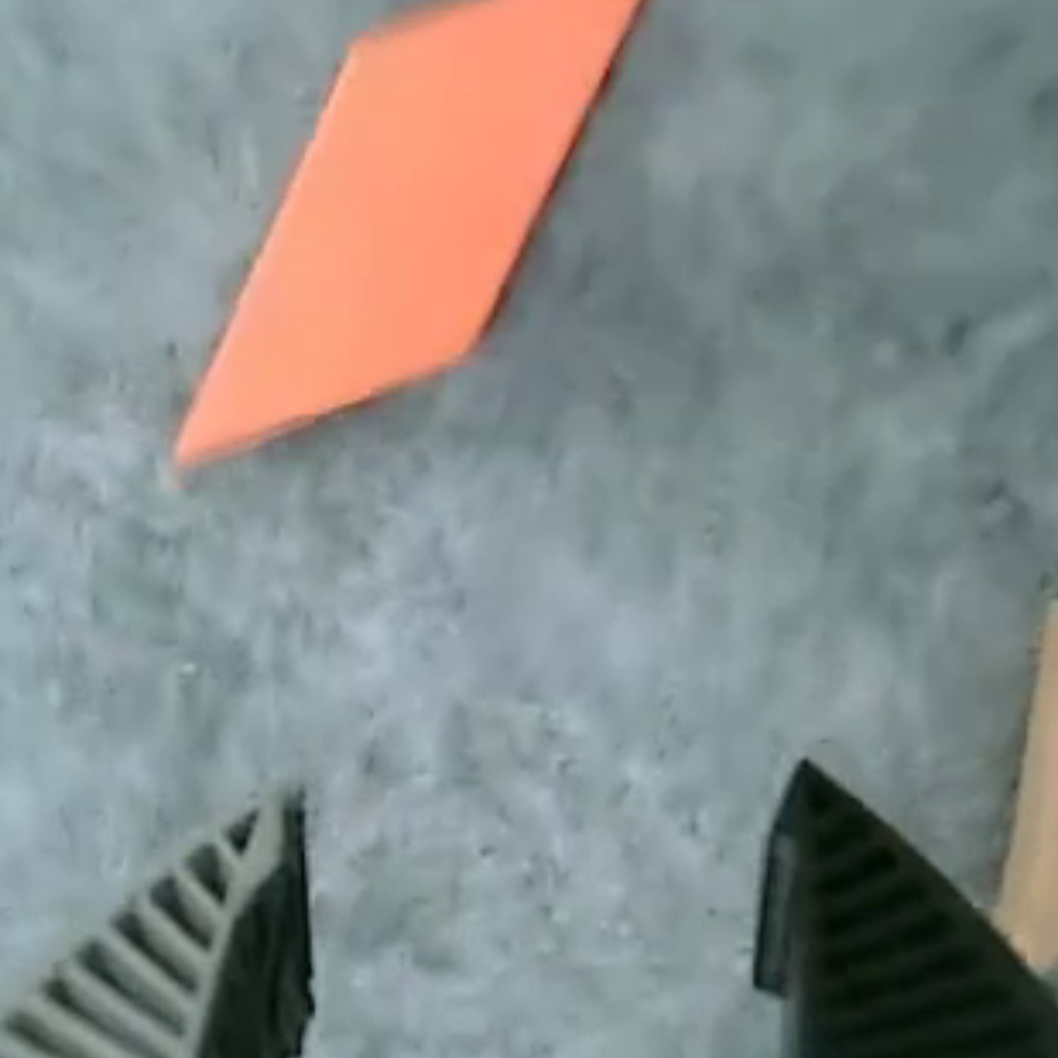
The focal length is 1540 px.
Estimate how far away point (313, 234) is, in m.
0.164
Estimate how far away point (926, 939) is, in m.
0.108
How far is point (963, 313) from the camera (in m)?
0.169
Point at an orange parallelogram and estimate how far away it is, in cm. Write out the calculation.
Location: (416, 193)
Opposite edges: (310, 143), (525, 248)
Size in the image = √((525 − 310)² + (248 − 143)²) = 239 px
True size ≈ 2.5 cm
Distance = focal length × true size / size in the image = 1540 × 2.5 / 239 = 16.1 cm
